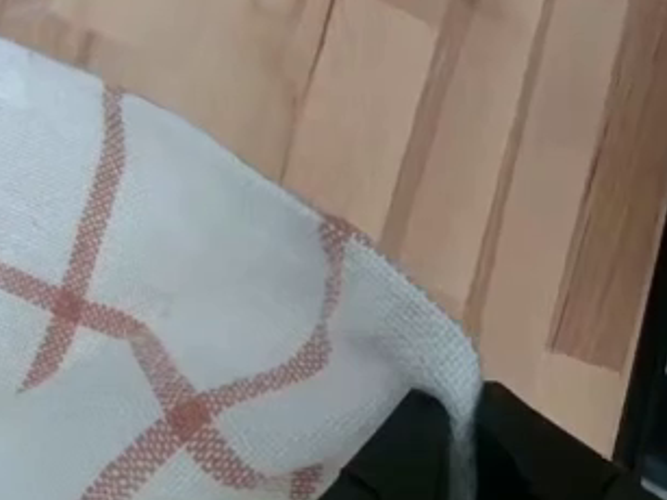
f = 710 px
> What's the extra depth of the surface at 513,201 beyond the surface at 129,81?
Options: 29 millimeters | 51 millimeters | 17 millimeters | 10 millimeters
51 millimeters
> Which is closer to the camera if you compare the surface at 53,31 and the surface at 585,416?
Options: the surface at 585,416 | the surface at 53,31
the surface at 53,31
> Tell me the distance from the viewpoint to the surface at 572,242.
Options: 324 millimeters | 654 millimeters | 2669 millimeters | 1321 millimeters
324 millimeters
> What's the range from the camera to the surface at 383,1?
Options: 295 millimeters | 104 millimeters | 175 millimeters | 498 millimeters
295 millimeters
> Tell me the distance between the camera and the surface at 429,151.
Options: 202 millimeters | 301 millimeters | 136 millimeters | 92 millimeters
301 millimeters
> Using depth, how far is the surface at 585,416 from the surface at 53,31?
Options: 531 millimeters | 272 millimeters
272 millimeters
